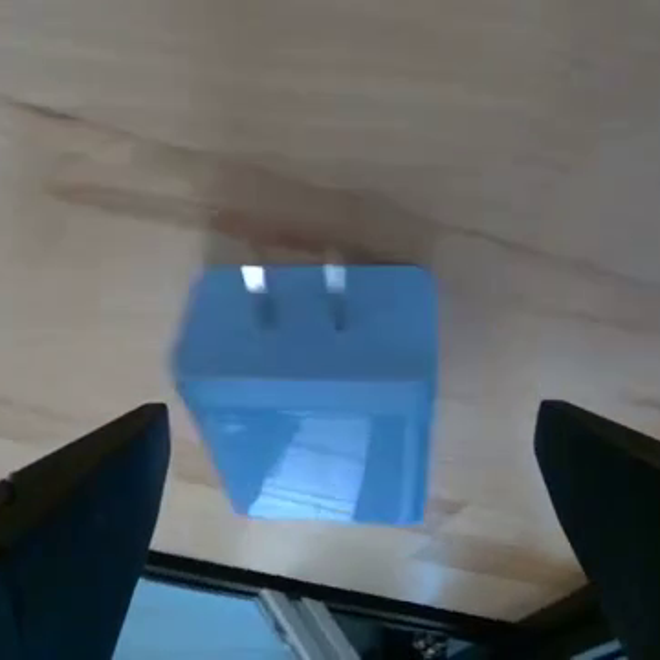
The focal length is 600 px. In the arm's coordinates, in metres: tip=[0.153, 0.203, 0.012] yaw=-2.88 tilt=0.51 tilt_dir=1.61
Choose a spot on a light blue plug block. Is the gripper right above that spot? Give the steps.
Light blue plug block: pixel (303, 360)
Where the gripper would land: (361, 427)
Offset right in the image ≈ -0.011 m
Offset up in the image ≈ 0.012 m
Image right, in the arm's axes = (cos(yaw), sin(yaw)) = (cos(-2.88), sin(-2.88)) = (-0.966, -0.259)
Image up, in the arm's axes = (-sin(yaw), cos(yaw)) = (0.259, -0.966)
Move = offset right × image right + offset up × image up = -0.011 × (-0.966, -0.259) + 0.012 × (0.259, -0.966) = (0.014, -0.009) m
Target = tip + move = (0.153, 0.203) + (0.014, -0.009) = (0.167, 0.194) m
Distance to move = √(0.014² + (-0.009)²) = 0.017 m
Lined up (within 0.02 m)? 0.017 < 0.02, so yes
